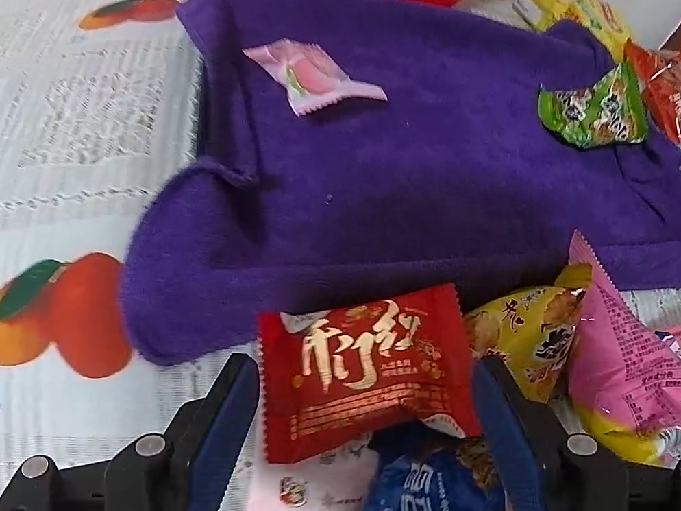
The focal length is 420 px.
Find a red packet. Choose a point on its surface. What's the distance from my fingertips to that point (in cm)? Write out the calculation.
Where the fingertips would meet: at (365, 364), depth ≈ 13.1 cm
Red packet: at (378, 364), depth ≈ 12.5 cm
Ahead = object depth − fingertip depth = 12.5 − 13.1 = -0.6 cm
Right of the fingertips ≈ 0.4 cm
Down from the fingertips ≈ -0.1 cm
Distance = √(ahead² + right² + down²) = √((-0.6)² + 0.4² + (-0.1)²) = 0.7 cm
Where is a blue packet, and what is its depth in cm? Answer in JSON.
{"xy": [435, 497], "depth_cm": 12.1}
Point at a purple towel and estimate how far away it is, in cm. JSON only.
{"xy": [359, 200], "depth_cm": 20.0}
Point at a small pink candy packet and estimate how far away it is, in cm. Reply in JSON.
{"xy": [313, 82], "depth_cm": 19.6}
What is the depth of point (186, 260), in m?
0.129
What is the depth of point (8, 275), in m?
0.138
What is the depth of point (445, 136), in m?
0.240
